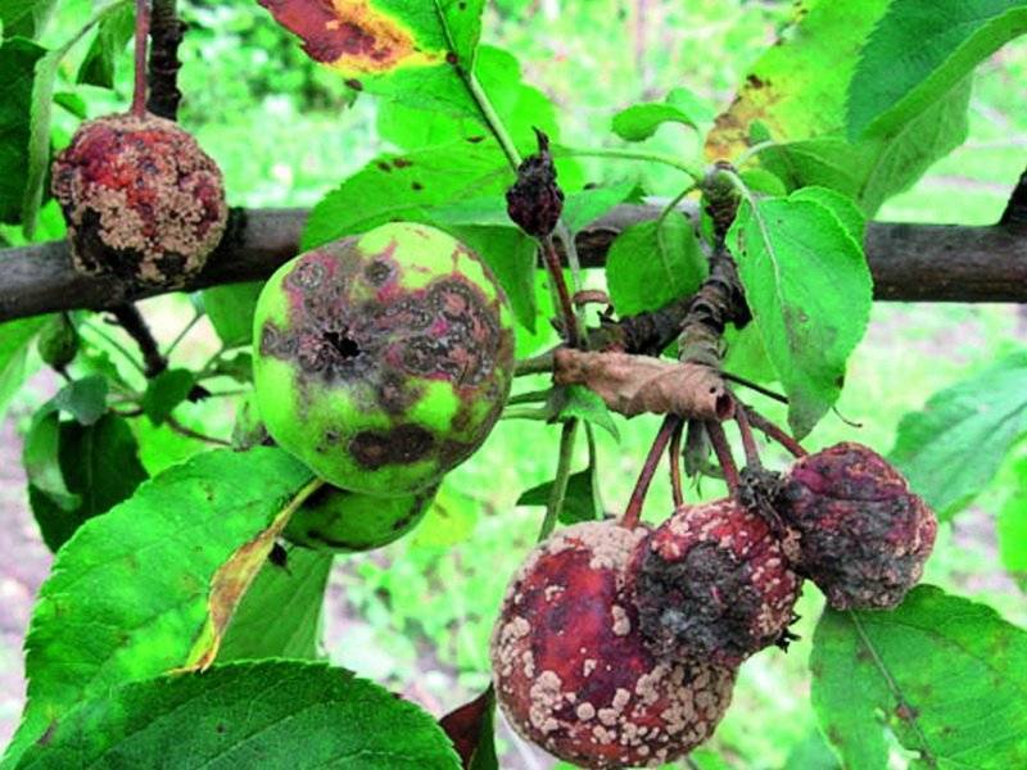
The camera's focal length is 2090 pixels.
The photo places the green leaf seen at (802, 298) at a depth of 38.1 cm.
Side to side, the width of the small unripe fruit seen at (384, 358) is about 4.7 cm.
The real-world width of the green leaf seen at (802, 298) is close to 2.2 cm.
The width of the brown rotten fruit seen at (139, 199) is 3.6 cm.
